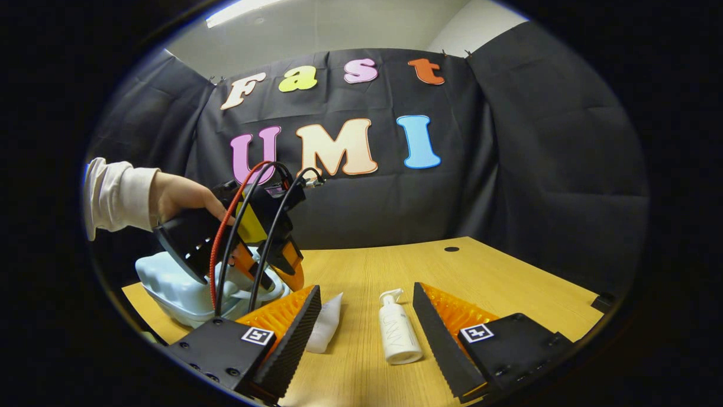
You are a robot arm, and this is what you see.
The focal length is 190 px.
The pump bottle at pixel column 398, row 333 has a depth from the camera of 7 in.
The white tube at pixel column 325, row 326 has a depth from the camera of 9 in.
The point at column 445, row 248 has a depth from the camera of 26 in.
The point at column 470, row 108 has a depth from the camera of 32 in.
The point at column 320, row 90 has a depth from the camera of 35 in.
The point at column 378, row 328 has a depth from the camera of 10 in.
